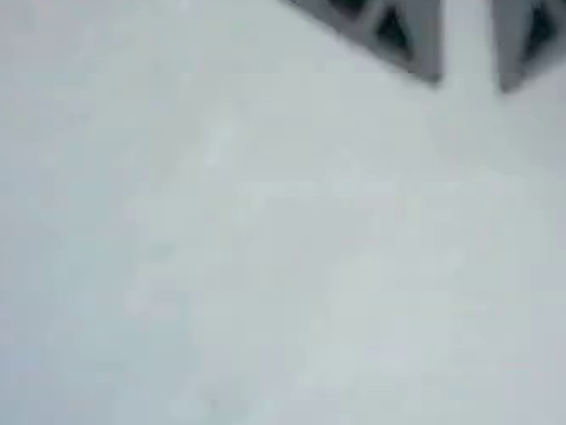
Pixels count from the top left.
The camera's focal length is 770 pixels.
Q1. How far away from the viewer does point x=546, y=106 sit?
A1. Somewhere near 19.1 centimetres.

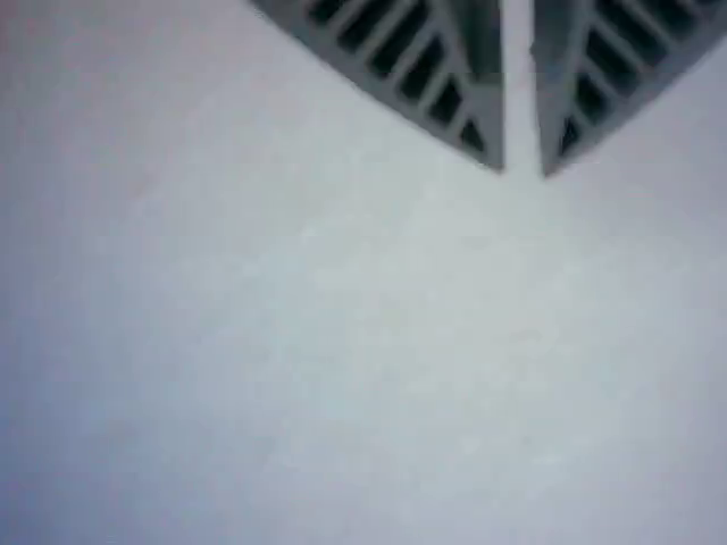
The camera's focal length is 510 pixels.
Q2. How far away from the viewer does point x=80, y=488 sit?
A2. Somewhere near 15.9 centimetres.

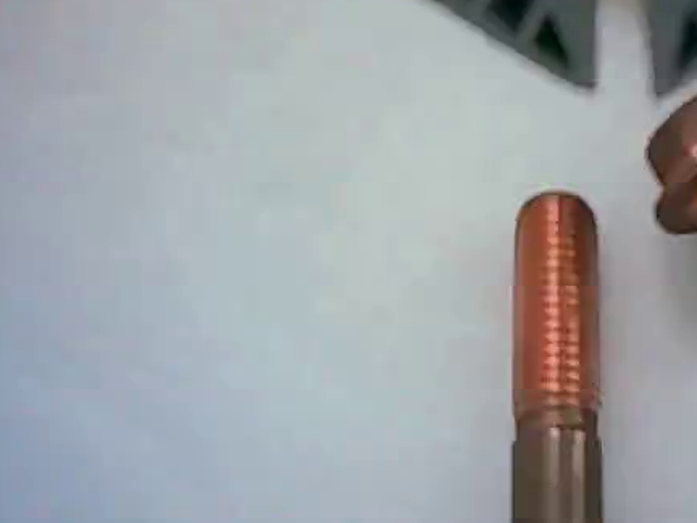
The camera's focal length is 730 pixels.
Q3. How far away from the viewer does point x=375, y=176 sit?
A3. Somewhere near 19.7 centimetres.

